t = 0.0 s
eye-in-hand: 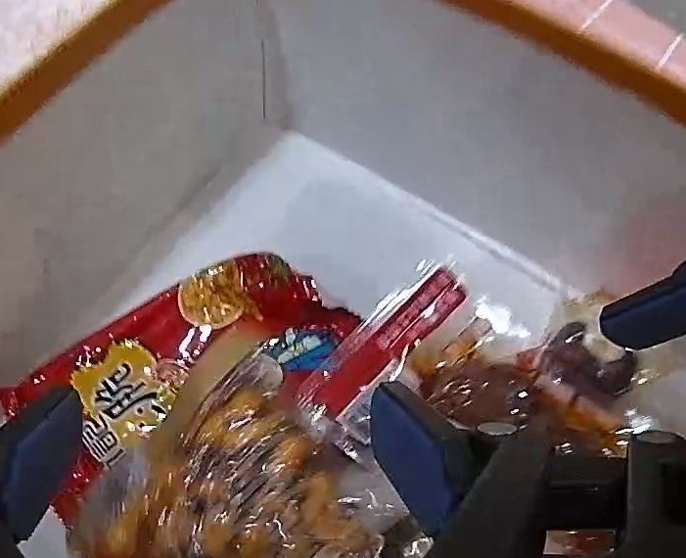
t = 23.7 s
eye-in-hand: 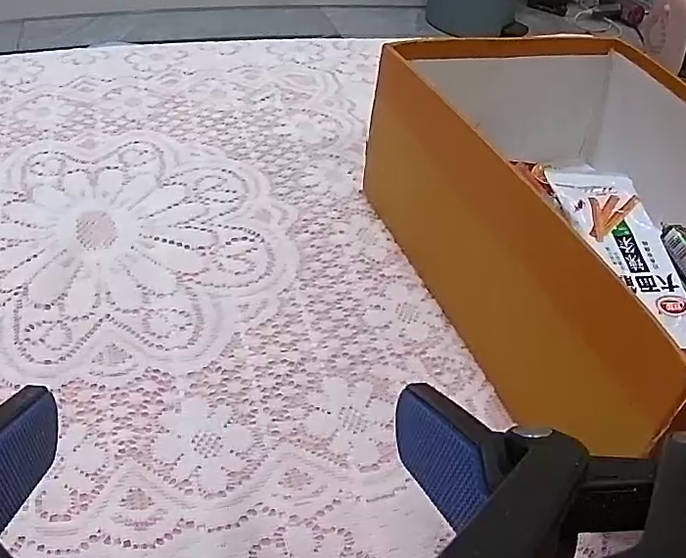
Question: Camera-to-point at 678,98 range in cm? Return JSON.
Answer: {"answer_cm": 48.1}

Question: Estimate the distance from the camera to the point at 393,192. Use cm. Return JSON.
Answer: {"answer_cm": 47.3}

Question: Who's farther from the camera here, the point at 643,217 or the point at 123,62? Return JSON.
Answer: {"answer": "point at 123,62"}

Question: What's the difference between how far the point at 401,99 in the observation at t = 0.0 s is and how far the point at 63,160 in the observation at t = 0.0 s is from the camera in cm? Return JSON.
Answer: {"answer_cm": 5.3}

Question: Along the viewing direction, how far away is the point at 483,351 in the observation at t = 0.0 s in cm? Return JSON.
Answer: {"answer_cm": 23.3}

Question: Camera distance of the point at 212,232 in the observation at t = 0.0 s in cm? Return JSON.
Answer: {"answer_cm": 28.9}

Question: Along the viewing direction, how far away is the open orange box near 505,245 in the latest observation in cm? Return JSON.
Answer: {"answer_cm": 36.9}

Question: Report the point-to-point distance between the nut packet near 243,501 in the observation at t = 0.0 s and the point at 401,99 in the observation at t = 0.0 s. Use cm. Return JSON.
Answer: {"answer_cm": 15.2}

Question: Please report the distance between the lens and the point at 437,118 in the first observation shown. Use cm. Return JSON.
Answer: {"answer_cm": 26.3}

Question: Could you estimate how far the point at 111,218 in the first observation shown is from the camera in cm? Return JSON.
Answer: {"answer_cm": 25.0}

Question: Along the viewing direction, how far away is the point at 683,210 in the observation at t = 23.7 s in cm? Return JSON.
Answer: {"answer_cm": 50.1}

